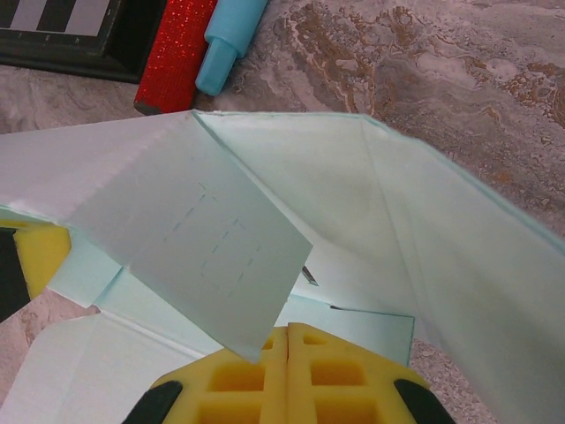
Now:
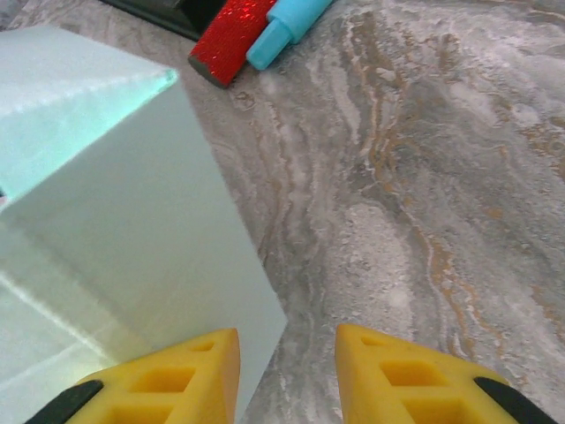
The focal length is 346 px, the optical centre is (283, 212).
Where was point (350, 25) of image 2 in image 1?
[293, 23]
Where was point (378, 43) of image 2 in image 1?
[328, 35]
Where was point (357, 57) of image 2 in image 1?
[312, 55]
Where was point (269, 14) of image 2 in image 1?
[207, 35]
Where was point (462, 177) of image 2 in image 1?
[459, 149]
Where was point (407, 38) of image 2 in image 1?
[357, 21]
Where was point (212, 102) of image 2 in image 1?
hidden
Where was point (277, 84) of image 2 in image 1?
[237, 105]
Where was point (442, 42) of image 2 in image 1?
[394, 17]
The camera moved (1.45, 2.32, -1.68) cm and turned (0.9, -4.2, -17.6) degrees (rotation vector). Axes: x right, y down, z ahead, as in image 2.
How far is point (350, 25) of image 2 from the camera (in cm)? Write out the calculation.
Same point in image 1: (293, 23)
Lens distortion: small
With the camera's turn undone = (293, 23) rotated by (-0.9, 4.2, 17.6) degrees = (374, 44)
Disparity in x = 374 - 350 = 24 px
Pixels from centre = 374 - 283 = 91 px
Depth = (focal length * move right - pixels from centre * move ahead) / disparity = (346 * 1.45 - 91 * (-1.68)) / 24 = (501.7 - (-152.88)) / 24 = 654.58 / 24 = 27.3 cm
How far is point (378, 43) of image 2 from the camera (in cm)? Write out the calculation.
Same point in image 1: (328, 35)
Lens distortion: small
With the camera's turn undone = (328, 35) rotated by (-0.9, 4.2, 17.6) degrees = (405, 65)
Disparity in x = 405 - 378 = 27 px
Pixels from centre = 405 - 283 = 122 px
Depth = (focal length * move right - pixels from centre * move ahead) / disparity = (346 * 1.45 - 122 * (-1.68)) / 27 = (501.7 - (-204.96)) / 27 = 706.66 / 27 = 26.2 cm
